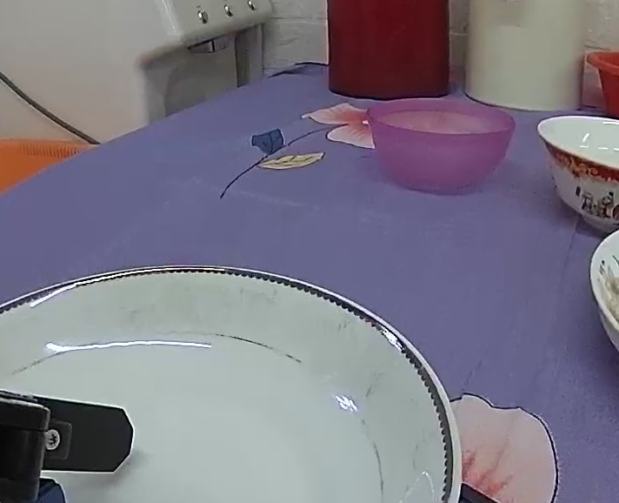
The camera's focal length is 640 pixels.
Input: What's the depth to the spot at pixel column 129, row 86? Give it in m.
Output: 0.734 m.
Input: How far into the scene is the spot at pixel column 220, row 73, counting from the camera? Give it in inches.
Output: About 34.6 in from the camera.
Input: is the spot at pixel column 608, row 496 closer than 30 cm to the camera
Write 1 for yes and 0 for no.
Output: 1
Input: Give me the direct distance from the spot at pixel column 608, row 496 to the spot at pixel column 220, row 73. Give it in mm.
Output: Roughly 796 mm in a straight line.
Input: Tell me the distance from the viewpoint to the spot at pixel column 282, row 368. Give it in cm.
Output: I'd estimate 17.8 cm.
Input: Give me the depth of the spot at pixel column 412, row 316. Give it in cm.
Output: Looks like 28.4 cm.
